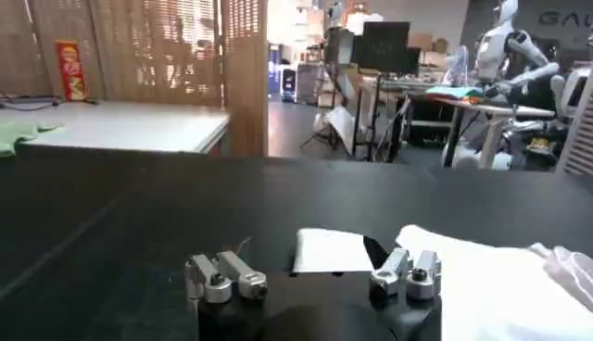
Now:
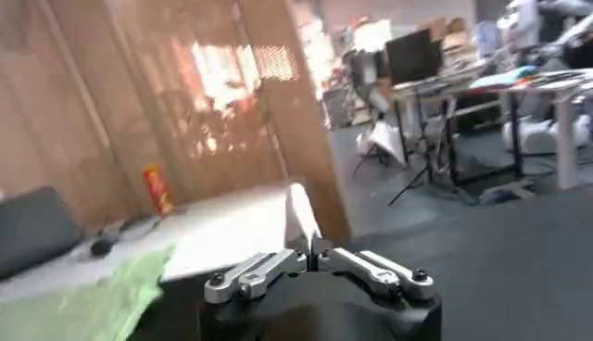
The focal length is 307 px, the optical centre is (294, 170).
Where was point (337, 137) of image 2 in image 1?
[299, 112]
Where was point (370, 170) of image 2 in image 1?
[318, 147]
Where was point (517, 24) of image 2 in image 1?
[484, 54]
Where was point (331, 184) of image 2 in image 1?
[259, 122]
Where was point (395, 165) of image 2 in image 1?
[341, 150]
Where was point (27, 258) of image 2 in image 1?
out of view
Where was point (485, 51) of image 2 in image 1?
[453, 72]
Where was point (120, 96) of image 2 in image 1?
out of view
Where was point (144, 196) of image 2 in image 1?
[56, 79]
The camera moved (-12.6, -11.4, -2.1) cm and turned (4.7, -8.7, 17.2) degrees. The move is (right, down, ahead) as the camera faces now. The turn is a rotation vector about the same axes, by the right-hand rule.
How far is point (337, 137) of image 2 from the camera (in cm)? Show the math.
Same point in image 1: (299, 112)
Lens distortion: small
Corrected for the turn = (299, 112) rotated by (-4.7, 8.7, -17.2) degrees = (331, 131)
Parallax in x = 331 − 337 = -6 px, too small to triangulate
Depth by eye ≈ 564.7 cm
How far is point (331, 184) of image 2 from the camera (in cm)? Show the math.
Same point in image 1: (259, 122)
Lens distortion: small
Corrected for the turn = (259, 122) rotated by (-4.7, 8.7, -17.2) degrees = (297, 153)
Parallax in x = 297 − 331 = -34 px
Pixels from centre = 297 − 294 = 3 px
Depth = (focal length × move right − pixels from centre × move ahead) ÷ parallax = (307 × (-12.6) − 3 × (-2.1)) ÷ (-34) = (-3868.2 − (-6.3)) ÷ (-34) = -3861.9 ÷ (-34) = 113.6 cm
